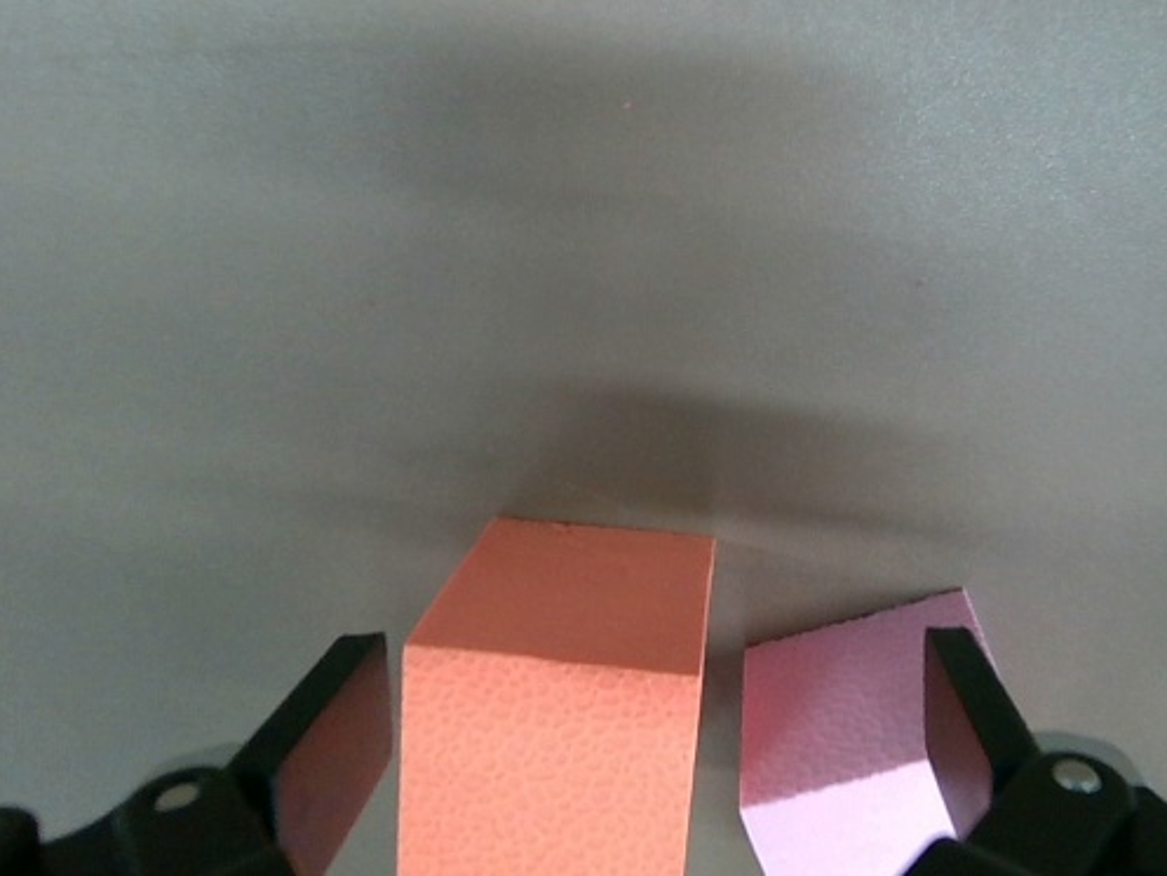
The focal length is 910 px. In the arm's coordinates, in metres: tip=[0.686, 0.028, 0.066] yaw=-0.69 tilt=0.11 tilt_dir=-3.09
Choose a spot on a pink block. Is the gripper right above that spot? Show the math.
Pink block: pixel (853, 736)
Spot straight below the gripper: (692, 506)
Offset right in the image ≈ 0.038 m
Offset up in the image ≈ -0.037 m
Image right, in the arm's axes = (cos(yaw), sin(yaw)) = (cos(-0.69), sin(-0.69)) = (0.771, -0.637)
Image up, in the arm's axes = (-sin(yaw), cos(yaw)) = (0.637, 0.771)
Move = offset right * image right + offset up * image up = 0.038 * (0.771, -0.637) + (-0.037) * (0.637, 0.771) = (0.006, -0.053) m
New position = tip + move = (0.686, 0.028) + (0.006, -0.053) = (0.692, -0.025) m
Length of the move = sqrt(0.006^2 + (-0.053)^2) = 0.053 m
Lined up (within 0.02 m)? 0.053 >= 0.02, so no
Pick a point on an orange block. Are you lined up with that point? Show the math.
Orange block: pixel (560, 703)
Spot straight below the gripper: (692, 506)
Offset right in the image ≈ -0.020 m
Offset up in the image ≈ -0.018 m
Image right, in the arm's axes = (cos(yaw), sin(yaw)) = (cos(-0.69), sin(-0.69)) = (0.771, -0.637)
Image up, in the arm's axes = (-sin(yaw), cos(yaw)) = (0.637, 0.771)
Move = offset right * image right + offset up * image up = -0.020 * (0.771, -0.637) + (-0.018) * (0.637, 0.771) = (-0.027, -0.001) m
New position = tip + move = (0.686, 0.028) + (-0.027, -0.001) = (0.659, 0.027) m
Length of the move = sqrt((-0.027)^2 + (-0.001)^2) = 0.027 m
Lined up (within 0.02 m)? 0.027 >= 0.02, so no
